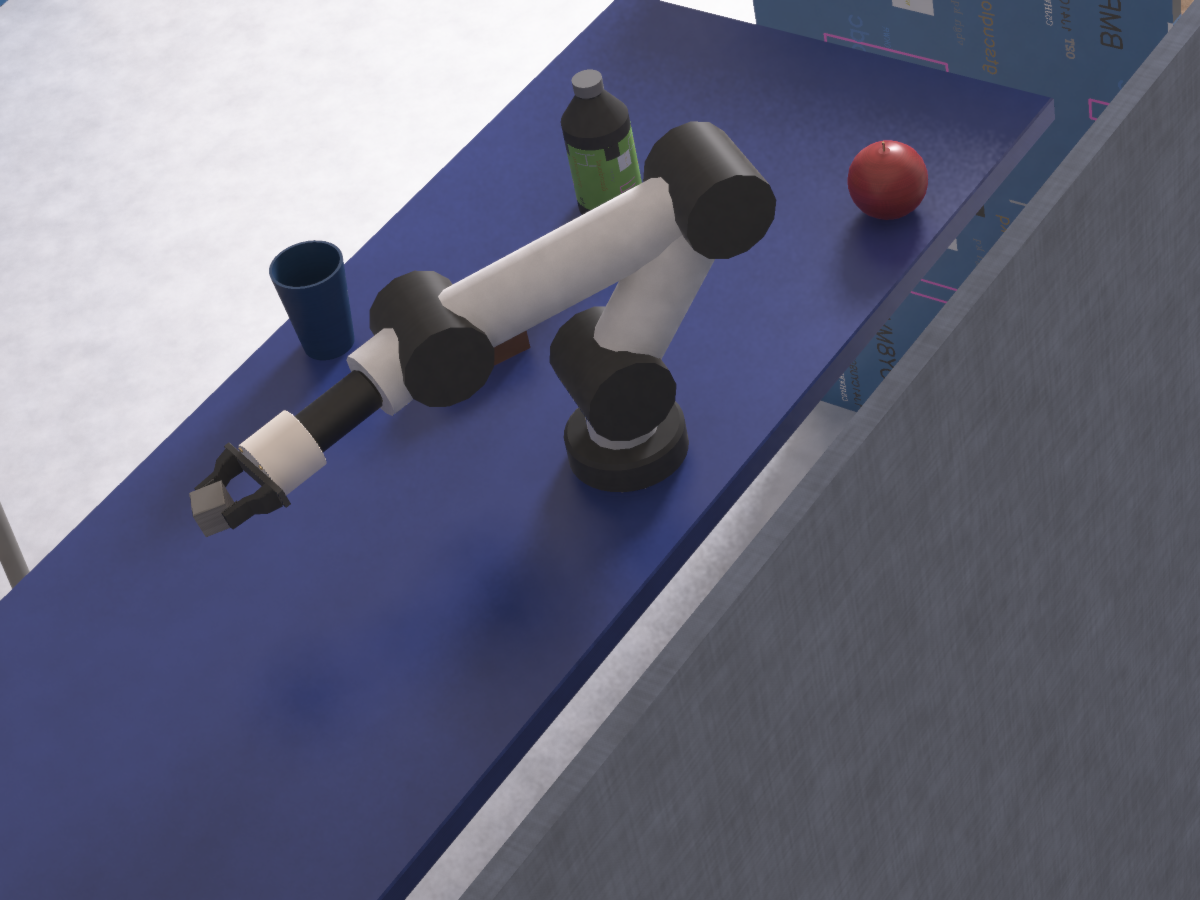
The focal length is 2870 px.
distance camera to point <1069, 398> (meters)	2.36
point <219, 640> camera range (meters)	2.55
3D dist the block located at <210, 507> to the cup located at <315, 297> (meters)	0.35
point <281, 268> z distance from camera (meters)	2.78
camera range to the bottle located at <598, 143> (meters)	2.83
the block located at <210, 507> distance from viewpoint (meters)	2.46
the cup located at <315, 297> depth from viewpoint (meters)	2.75
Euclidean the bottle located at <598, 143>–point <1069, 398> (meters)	0.66
